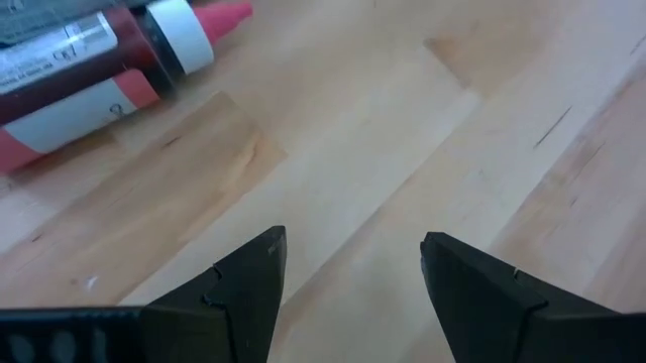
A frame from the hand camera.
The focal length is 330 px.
Is the pink cap inside 5 cm of the manipulator's finger tips? Nope.
Would you say the red-capped bottle is left or right of the gripper? Left.
Please estimate how far the red-capped bottle lies ahead of the gripper tips along its pointing axis. Roughly is fine. 2 cm.
Robot, how far up or down in your own frame do you need to shift to line up with the red-capped bottle? Roughly is fine. Up by 5 cm.
